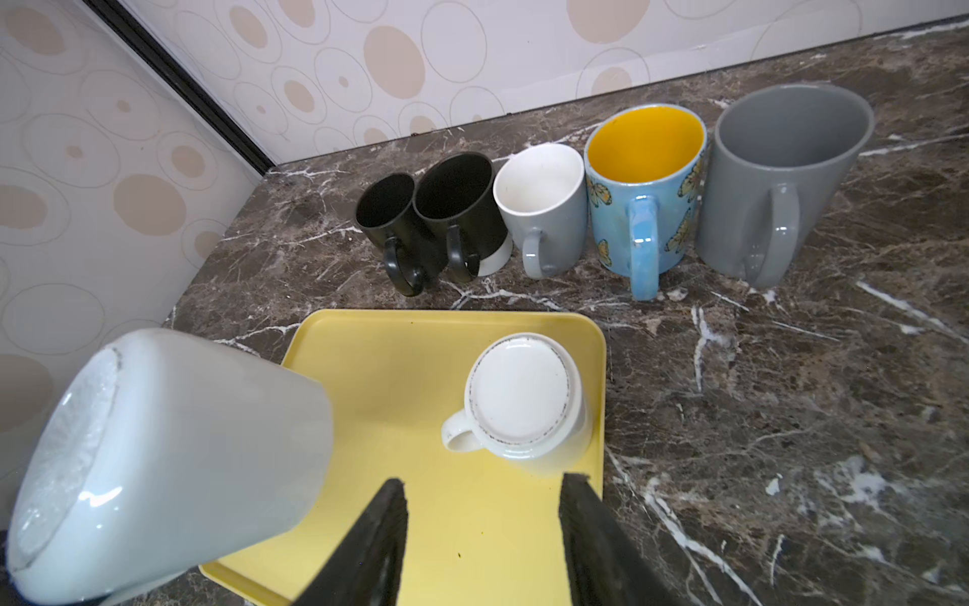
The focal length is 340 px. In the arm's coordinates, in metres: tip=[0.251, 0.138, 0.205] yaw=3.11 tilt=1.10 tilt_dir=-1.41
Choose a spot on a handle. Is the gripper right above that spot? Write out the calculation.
Handle: pixel (641, 211)
Spot straight below the gripper: (575, 524)
Error right in the image ≈ 0.088 m
Error up in the image ≈ 0.170 m
Image right, in the arm's axes = (cos(yaw), sin(yaw)) = (cos(3.11), sin(3.11)) = (-1.000, 0.032)
Image up, in the arm's axes = (-sin(yaw), cos(yaw)) = (-0.032, -1.000)
Move = error right × image right + error up × image up = 0.088 × (-1.000, 0.032) + 0.170 × (-0.032, -1.000) = (-0.093, -0.167) m
New position = tip + move = (0.251, 0.138) + (-0.093, -0.167) = (0.158, -0.029) m
Length of the move = √((-0.093)² + (-0.167)²) = 0.191 m
Lined up (within 0.02 m)? 0.191 ≥ 0.02, so no
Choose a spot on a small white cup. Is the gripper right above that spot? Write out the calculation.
Small white cup: pixel (523, 417)
Spot straight below the gripper: (575, 524)
Error right in the image ≈ -0.013 m
Error up in the image ≈ 0.053 m
Image right, in the arm's axes = (cos(yaw), sin(yaw)) = (cos(3.11), sin(3.11)) = (-1.000, 0.032)
Image up, in the arm's axes = (-sin(yaw), cos(yaw)) = (-0.032, -1.000)
Move = error right × image right + error up × image up = -0.013 × (-1.000, 0.032) + 0.053 × (-0.032, -1.000) = (0.011, -0.053) m
New position = tip + move = (0.251, 0.138) + (0.011, -0.053) = (0.262, 0.085) m
Length of the move = √(0.011² + (-0.053)²) = 0.054 m
Lined up (within 0.02 m)? 0.054 ≥ 0.02, so no
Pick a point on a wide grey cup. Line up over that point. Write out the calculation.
Wide grey cup: pixel (792, 135)
Spot straight below the gripper: (575, 524)
Error right in the image ≈ 0.207 m
Error up in the image ≈ 0.222 m
Image right, in the arm's axes = (cos(yaw), sin(yaw)) = (cos(3.11), sin(3.11)) = (-1.000, 0.032)
Image up, in the arm's axes = (-sin(yaw), cos(yaw)) = (-0.032, -1.000)
Move = error right × image right + error up × image up = 0.207 × (-1.000, 0.032) + 0.222 × (-0.032, -1.000) = (-0.214, -0.215) m
New position = tip + move = (0.251, 0.138) + (-0.214, -0.215) = (0.037, -0.077) m
Length of the move = √((-0.214)² + (-0.215)²) = 0.303 m
Lined up to begin with (within 0.02 m)? 0.303 ≥ 0.02, so no
